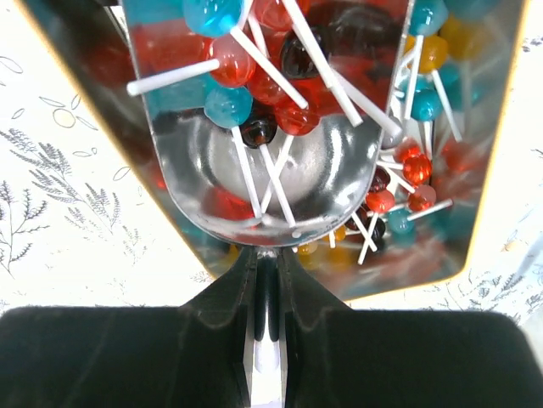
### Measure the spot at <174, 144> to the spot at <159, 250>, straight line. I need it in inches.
4.7 inches

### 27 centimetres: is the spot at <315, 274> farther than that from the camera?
No

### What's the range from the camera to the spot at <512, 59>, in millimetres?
96 millimetres

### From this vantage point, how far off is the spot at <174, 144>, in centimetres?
10.5 centimetres

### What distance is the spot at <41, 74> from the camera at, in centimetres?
13.2 centimetres

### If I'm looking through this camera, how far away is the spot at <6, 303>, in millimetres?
238 millimetres

